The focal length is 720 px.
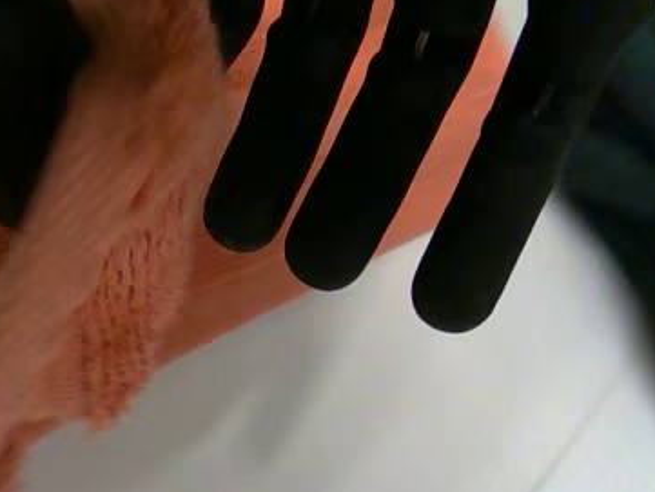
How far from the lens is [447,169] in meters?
0.276

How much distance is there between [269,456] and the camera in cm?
20.2

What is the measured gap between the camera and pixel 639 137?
301 mm

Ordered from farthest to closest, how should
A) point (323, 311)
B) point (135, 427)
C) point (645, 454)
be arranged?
point (645, 454) > point (323, 311) > point (135, 427)

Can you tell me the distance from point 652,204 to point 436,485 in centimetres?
13.9

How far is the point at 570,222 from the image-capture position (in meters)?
0.320

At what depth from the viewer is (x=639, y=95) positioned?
1.003ft

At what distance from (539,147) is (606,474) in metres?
0.199

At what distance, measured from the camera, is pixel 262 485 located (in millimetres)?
197

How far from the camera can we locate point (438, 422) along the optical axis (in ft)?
0.799

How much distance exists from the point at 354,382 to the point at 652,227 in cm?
14.2

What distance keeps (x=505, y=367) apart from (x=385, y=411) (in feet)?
0.196

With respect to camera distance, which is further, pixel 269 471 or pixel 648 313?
pixel 648 313

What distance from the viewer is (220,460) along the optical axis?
0.634 ft

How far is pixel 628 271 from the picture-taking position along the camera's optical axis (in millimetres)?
318

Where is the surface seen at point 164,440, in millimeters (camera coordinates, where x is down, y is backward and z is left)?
(52, -186, 44)

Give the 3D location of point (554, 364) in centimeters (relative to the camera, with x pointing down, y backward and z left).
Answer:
(4.6, -28.5, -8.6)

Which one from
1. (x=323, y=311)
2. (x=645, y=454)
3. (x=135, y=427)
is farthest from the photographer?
(x=645, y=454)

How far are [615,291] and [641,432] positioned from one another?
5.9cm

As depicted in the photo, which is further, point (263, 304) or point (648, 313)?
point (648, 313)

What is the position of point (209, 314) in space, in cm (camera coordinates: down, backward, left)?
(2.0, -20.5, 3.4)

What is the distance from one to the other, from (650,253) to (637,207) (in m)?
0.022

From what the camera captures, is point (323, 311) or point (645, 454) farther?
point (645, 454)
